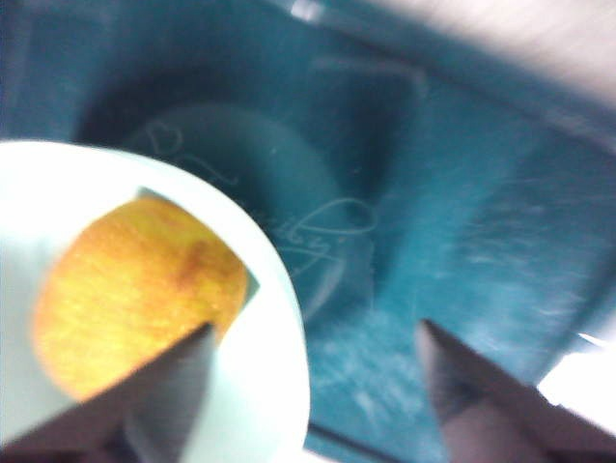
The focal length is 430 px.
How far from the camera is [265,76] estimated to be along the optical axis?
0.14m

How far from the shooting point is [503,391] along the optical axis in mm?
82

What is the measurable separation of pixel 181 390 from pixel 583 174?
131 mm

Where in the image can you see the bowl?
(274, 386)

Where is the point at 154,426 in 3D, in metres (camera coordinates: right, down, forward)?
(-0.031, 0.039, 0.088)

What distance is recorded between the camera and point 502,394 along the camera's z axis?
0.267 ft

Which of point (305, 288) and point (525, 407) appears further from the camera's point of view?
point (305, 288)

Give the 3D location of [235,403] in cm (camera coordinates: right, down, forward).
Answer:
(-2.3, 5.4, 13.9)

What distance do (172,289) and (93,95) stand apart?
0.08 meters

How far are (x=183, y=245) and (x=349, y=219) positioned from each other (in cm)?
5.9

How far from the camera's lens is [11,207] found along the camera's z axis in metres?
0.12

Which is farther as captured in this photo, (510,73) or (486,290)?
(486,290)

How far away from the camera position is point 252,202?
0.15 m

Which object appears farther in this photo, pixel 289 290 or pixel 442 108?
pixel 289 290

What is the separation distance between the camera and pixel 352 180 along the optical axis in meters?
0.14

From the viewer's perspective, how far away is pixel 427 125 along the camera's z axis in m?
0.14

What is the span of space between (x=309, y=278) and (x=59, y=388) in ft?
0.30

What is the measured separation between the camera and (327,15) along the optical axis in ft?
0.42
